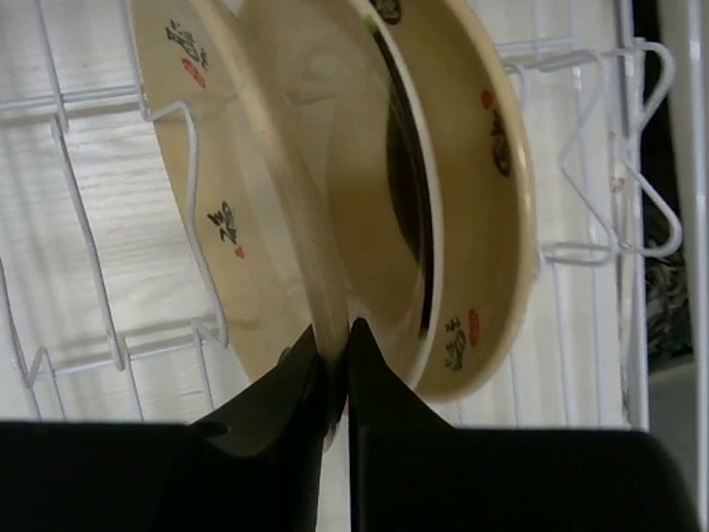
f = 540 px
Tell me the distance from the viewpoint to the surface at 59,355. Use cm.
25.2 cm
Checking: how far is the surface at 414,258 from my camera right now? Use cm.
15.3 cm
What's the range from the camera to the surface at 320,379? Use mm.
116 mm
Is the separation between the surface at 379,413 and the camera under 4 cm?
no
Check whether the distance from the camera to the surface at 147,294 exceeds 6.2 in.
yes
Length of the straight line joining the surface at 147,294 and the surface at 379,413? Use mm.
201 mm
